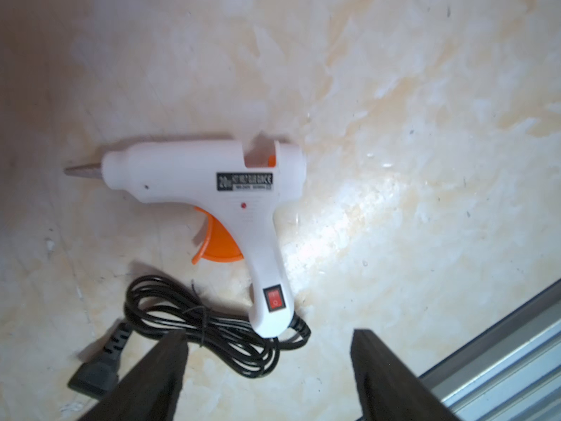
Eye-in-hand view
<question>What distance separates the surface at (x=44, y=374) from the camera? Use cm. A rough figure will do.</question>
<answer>16 cm</answer>
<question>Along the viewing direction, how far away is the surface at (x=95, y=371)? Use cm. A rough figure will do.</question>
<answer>15 cm</answer>
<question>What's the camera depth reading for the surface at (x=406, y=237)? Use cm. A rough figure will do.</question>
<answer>17 cm</answer>
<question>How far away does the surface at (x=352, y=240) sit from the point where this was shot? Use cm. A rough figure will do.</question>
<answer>16 cm</answer>
